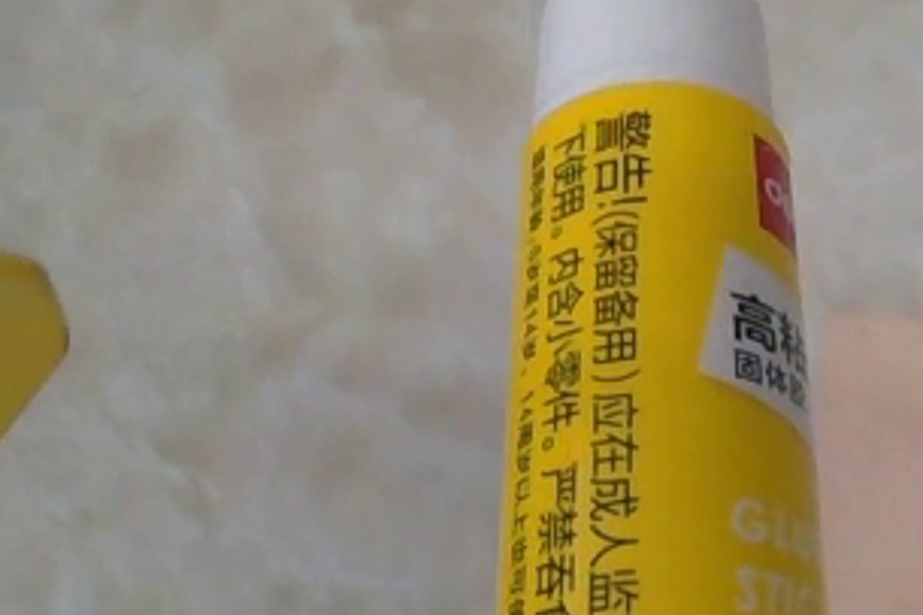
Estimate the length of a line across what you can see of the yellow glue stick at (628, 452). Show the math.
True size ~ 2.2 cm
Edges: (506, 452), (809, 452)
Apparent size = 809 - 506 = 303 px
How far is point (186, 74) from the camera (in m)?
0.54
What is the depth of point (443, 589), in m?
0.40
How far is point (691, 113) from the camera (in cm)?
9.8
